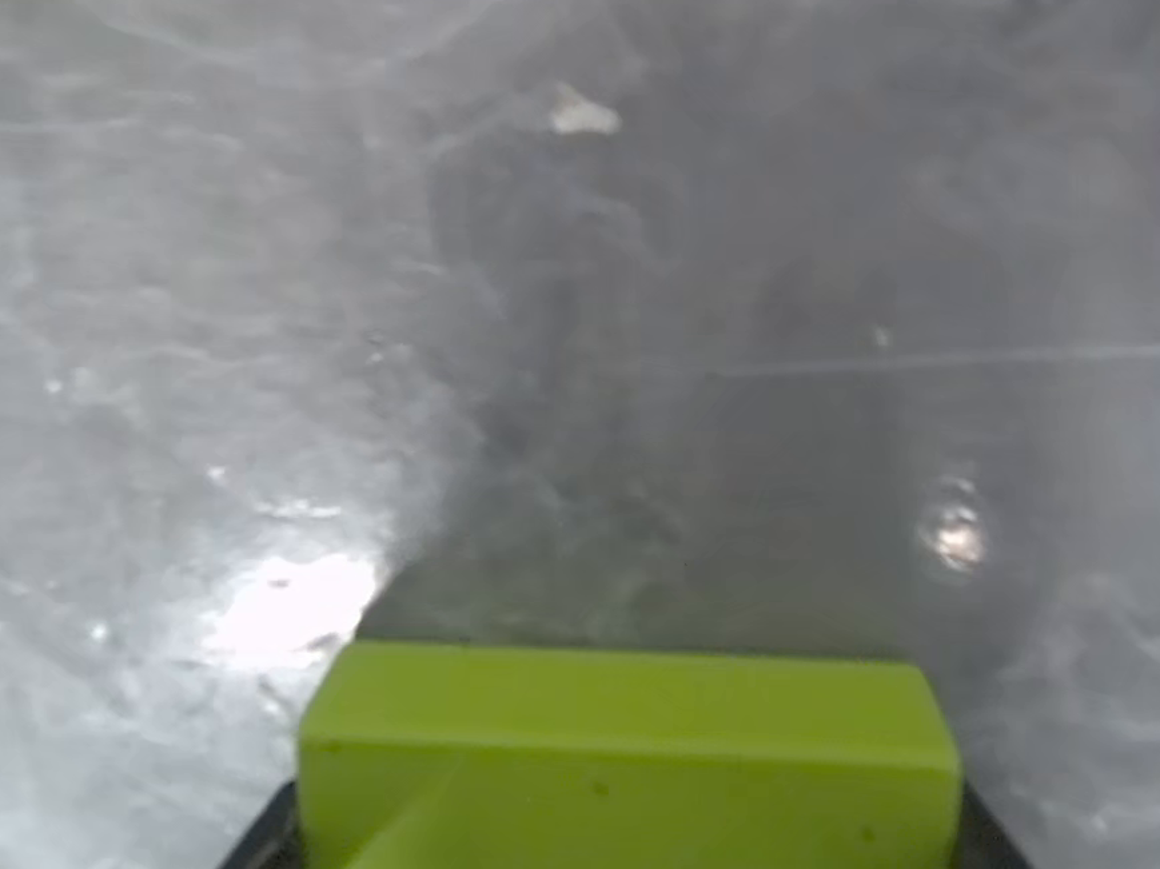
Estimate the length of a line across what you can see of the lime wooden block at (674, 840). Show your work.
Physical size ≈ 5.8 cm
Edges: (302, 825), (950, 852)
Apparent size = √((950 - 302)² + (852 - 825)²) = 649 px
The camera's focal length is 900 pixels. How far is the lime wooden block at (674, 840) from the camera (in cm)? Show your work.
Depth = focal length · physical size / apparent size = 900 · 5.8 / 649 = 8.0 cm
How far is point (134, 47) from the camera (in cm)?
8.3
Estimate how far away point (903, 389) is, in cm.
8.7
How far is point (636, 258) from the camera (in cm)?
8.6
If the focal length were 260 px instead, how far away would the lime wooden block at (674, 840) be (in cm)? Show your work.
Depth = focal length · physical size / apparent size = 260 · 5.8 / 649 = 2.3 cm
